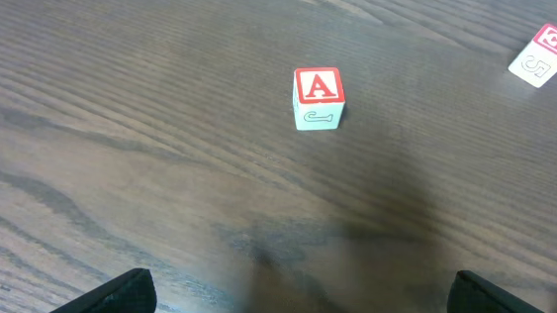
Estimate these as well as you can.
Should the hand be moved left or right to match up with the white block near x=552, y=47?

Right

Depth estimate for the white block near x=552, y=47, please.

9.4 in

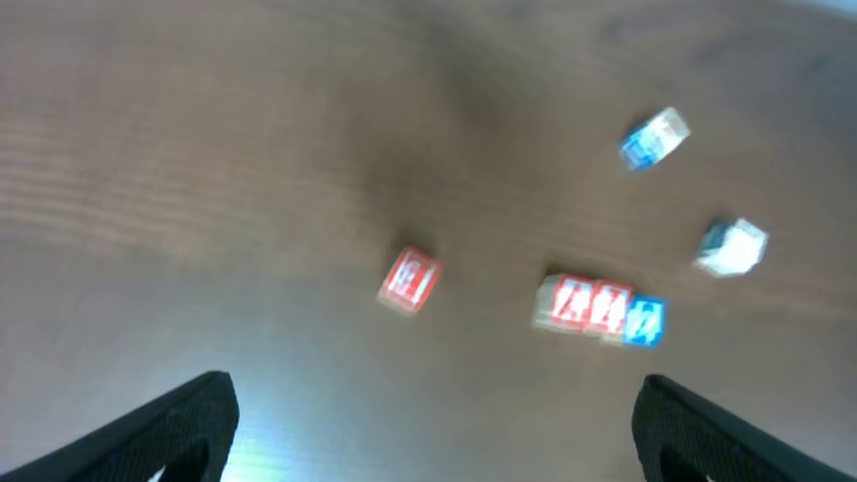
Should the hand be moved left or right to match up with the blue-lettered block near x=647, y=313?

Right

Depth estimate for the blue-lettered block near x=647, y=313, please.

13.1 in

